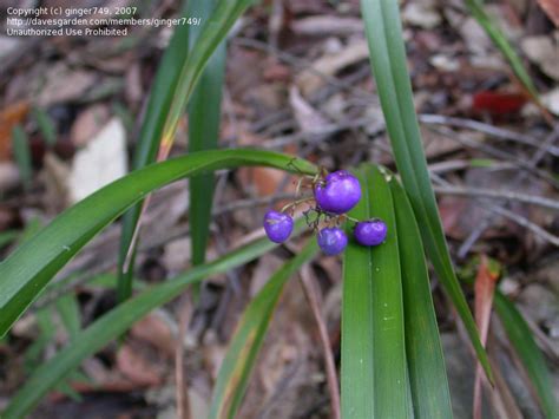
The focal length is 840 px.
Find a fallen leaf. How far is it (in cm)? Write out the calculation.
Pixel: (99, 162)
Opposite edges: (71, 201), (123, 125)
Span in the image = √((123 − 71)² + (201 − 125)²) = 92 px
Actual span ≈ 3.9 cm
Distance = focal length × actual span / span in the image = 840 × 3.9 / 92 = 35.6 cm
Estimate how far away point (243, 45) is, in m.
0.397
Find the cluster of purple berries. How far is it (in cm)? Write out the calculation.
Pixel: (331, 208)
Opposite edges: (264, 221), (381, 220)
Span in the image = √((381 − 264)² + (221 − 220)²) = 117 px
Actual span ≈ 3.1 cm
Distance = focal length × actual span / span in the image = 840 × 3.1 / 117 = 22.3 cm
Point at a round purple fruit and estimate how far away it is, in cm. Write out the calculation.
Pixel: (337, 192)
Opposite edges: (317, 203), (357, 182)
Span in the image = √((357 − 317)² + (203 − 182)²) = 45 px
Actual span ≈ 1.2 cm
Distance = focal length × actual span / span in the image = 840 × 1.2 / 45 = 22.4 cm
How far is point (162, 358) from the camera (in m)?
0.315
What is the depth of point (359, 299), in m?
0.221
